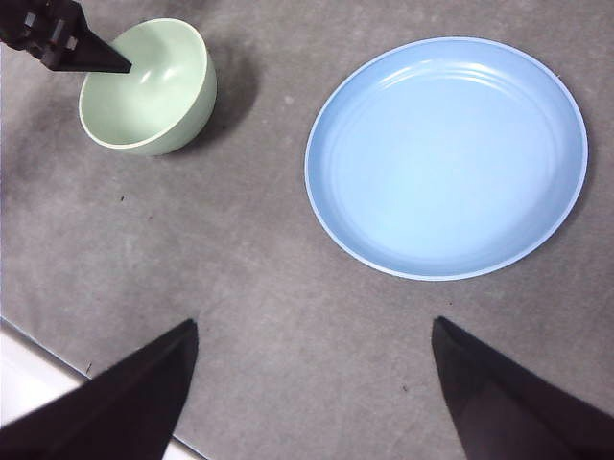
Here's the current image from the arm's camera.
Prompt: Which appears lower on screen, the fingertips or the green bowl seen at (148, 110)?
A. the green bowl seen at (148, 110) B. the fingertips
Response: B. the fingertips

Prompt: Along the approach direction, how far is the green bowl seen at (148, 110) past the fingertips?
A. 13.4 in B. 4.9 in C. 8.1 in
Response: A. 13.4 in

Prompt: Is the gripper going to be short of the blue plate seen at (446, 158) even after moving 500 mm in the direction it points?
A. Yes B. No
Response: B. No

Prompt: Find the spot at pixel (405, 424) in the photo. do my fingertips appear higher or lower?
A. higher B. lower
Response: A. higher

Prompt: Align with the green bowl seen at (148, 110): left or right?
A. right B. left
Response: B. left

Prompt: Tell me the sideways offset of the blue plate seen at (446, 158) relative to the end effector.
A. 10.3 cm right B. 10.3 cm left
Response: A. 10.3 cm right

